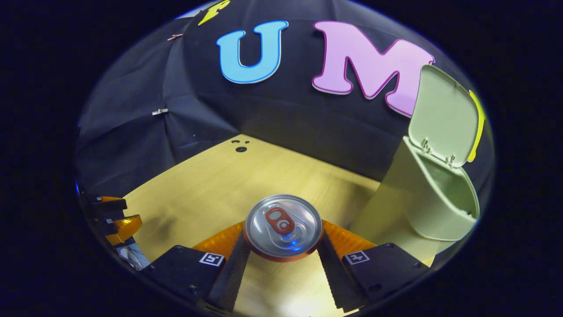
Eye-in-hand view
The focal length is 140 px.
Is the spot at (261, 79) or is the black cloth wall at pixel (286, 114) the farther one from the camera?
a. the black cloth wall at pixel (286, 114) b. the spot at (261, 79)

a

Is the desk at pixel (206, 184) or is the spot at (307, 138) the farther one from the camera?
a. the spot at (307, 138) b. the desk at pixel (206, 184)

a

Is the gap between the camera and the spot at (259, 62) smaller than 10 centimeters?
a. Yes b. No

b

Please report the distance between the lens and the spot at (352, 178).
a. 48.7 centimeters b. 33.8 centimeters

a

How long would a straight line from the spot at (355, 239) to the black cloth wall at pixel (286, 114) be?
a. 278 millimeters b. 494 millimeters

b

